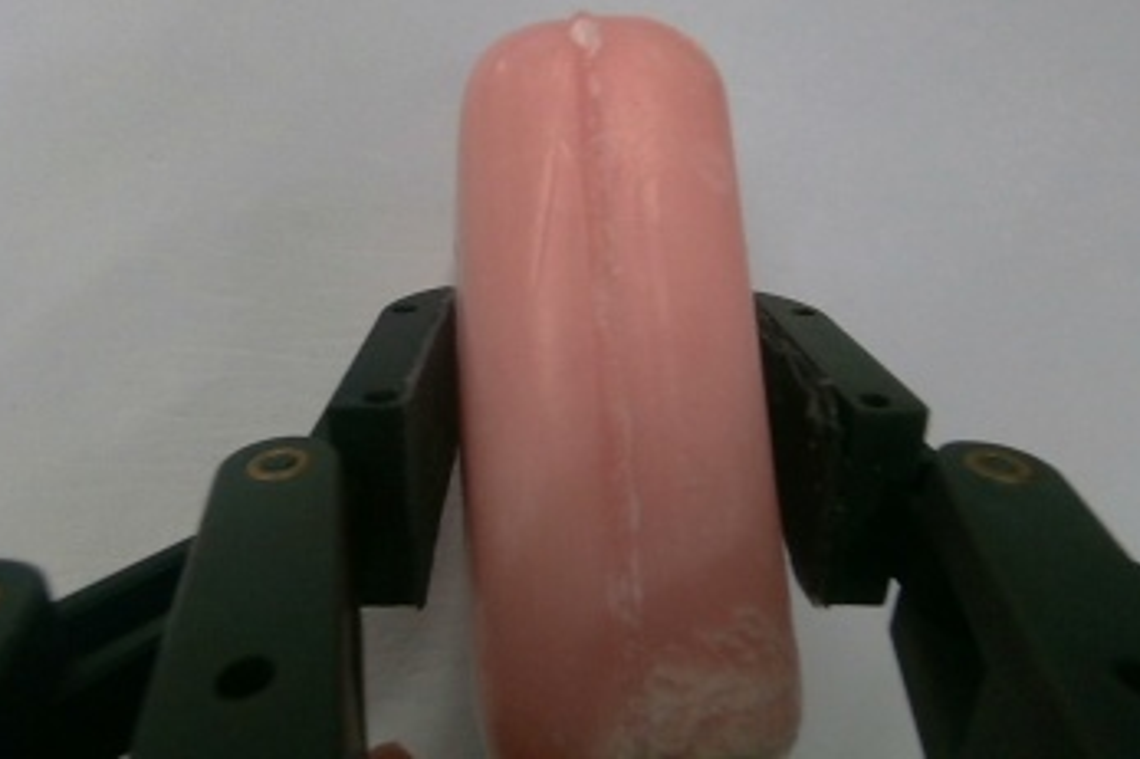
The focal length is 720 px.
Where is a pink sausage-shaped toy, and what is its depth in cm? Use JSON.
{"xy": [625, 550], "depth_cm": 6.2}
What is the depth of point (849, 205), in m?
0.134
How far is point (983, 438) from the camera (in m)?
0.127
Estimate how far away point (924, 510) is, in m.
0.070
